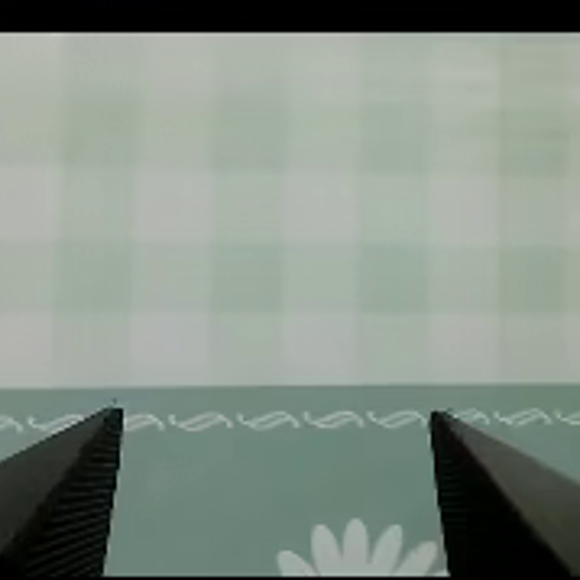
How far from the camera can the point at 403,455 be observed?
0.401 metres

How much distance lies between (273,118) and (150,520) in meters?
0.214

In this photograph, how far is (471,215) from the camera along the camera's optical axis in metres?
0.418

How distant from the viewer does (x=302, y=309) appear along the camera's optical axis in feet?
1.320

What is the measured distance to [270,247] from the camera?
0.403 metres

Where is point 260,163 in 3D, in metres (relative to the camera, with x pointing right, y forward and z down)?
(-0.015, 0.406, -0.065)

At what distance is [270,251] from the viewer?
0.403 metres

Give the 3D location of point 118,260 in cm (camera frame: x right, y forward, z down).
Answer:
(-8.6, 39.2, -1.5)

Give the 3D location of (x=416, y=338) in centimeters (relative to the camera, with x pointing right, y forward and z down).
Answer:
(6.6, 40.9, 2.6)

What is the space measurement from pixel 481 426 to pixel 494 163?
5.54 inches

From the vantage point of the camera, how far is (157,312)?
392 millimetres

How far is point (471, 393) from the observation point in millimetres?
410

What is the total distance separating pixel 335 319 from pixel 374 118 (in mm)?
109

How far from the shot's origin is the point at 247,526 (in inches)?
15.27

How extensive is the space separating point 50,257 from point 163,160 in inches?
2.96

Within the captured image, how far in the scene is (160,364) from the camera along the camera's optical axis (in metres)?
0.390

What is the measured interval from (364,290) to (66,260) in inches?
6.00

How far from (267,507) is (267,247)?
5.20 inches
